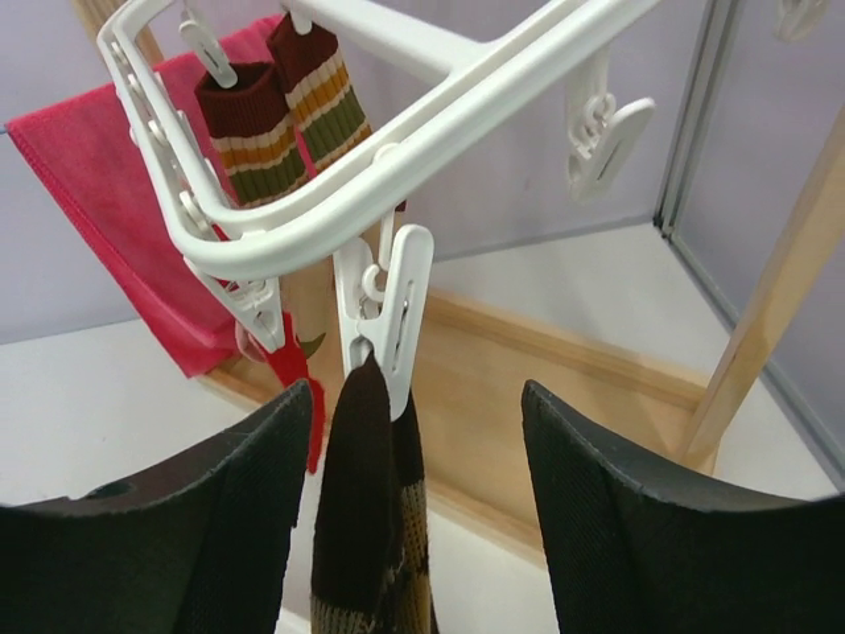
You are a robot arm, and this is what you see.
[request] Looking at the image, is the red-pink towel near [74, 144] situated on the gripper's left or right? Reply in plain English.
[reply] I'd say left.
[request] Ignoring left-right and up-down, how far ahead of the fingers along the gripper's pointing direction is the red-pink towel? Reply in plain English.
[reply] The red-pink towel is 28.9 centimeters ahead.
